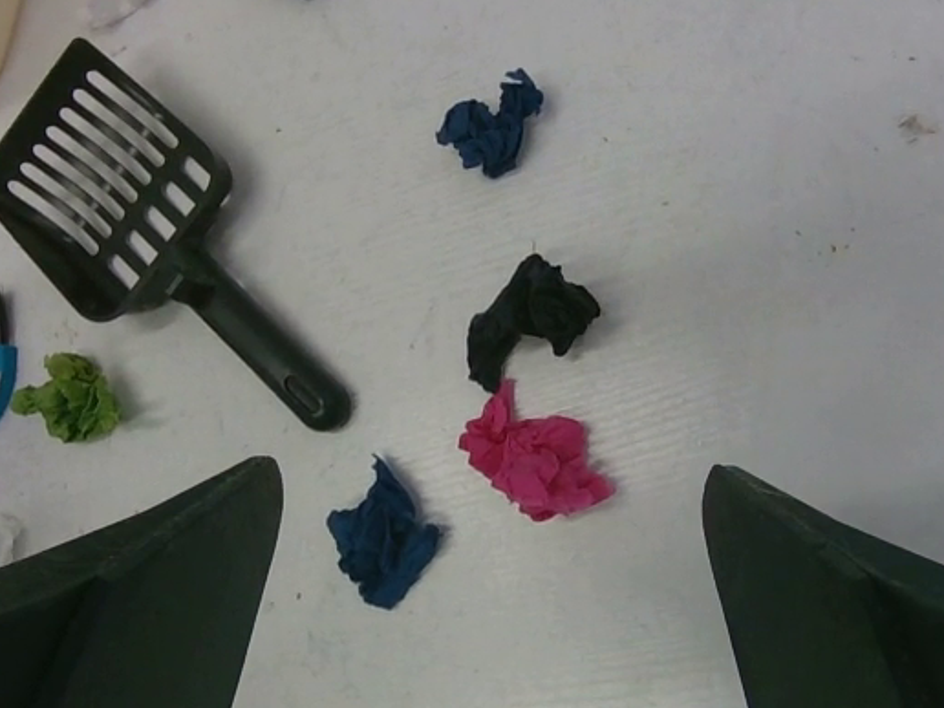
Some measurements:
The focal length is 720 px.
the dark blue scrap located at (383, 533) approach depth from the gripper tips: 5.8 cm
the black scrap located at (533, 317) L-R distance from jaws: right 1.3 cm
the magenta scrap located at (535, 461) left-right offset relative to the gripper: right 1.3 cm
the dark blue scrap located at (383, 533) side-to-side offset relative to the gripper: left 4.6 cm
